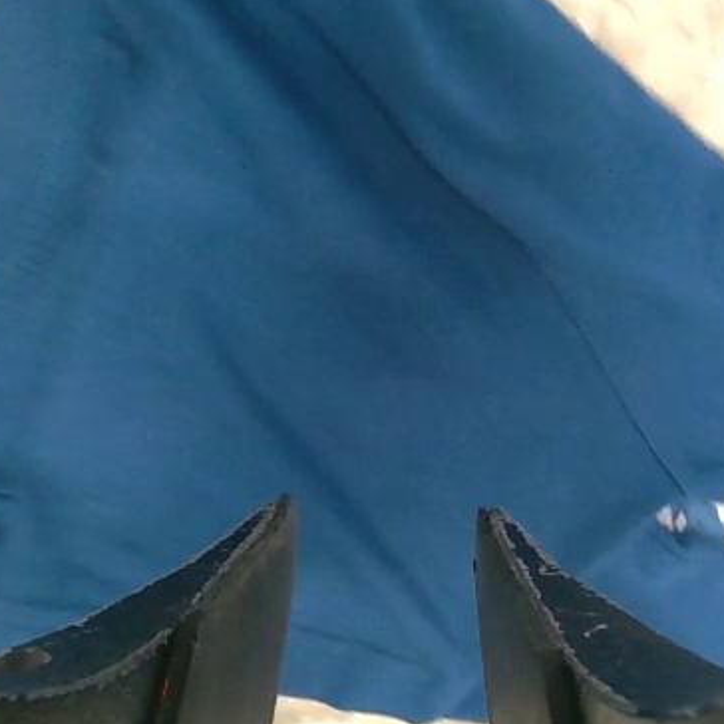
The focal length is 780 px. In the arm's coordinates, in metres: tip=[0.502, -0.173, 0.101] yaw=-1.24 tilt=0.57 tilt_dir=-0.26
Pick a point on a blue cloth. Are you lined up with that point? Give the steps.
Blue cloth: at (319, 223)
Going straight down, the gripper lands at: (302, 384)
Gap right in the image ≈ 0.006 m
Gap up in the image ≈ 0.043 m
Image right, in the arm's axes = (cos(yaw), sin(yaw)) = (cos(-1.24), sin(-1.24)) = (0.325, -0.946)
Image up, in the arm's axes = (-sin(yaw), cos(yaw)) = (0.946, 0.325)
Move = gap right × image right + gap up × image up = 0.006 × (0.325, -0.946) + 0.043 × (0.946, 0.325) = (0.043, 0.008) m
New position = tip + move = (0.502, -0.173) + (0.043, 0.008) = (0.545, -0.165) m
Length of the move = √(0.043² + 0.008²) = 0.044 m
Lined up (within 0.02 m)? 0.044 ≥ 0.02, so no
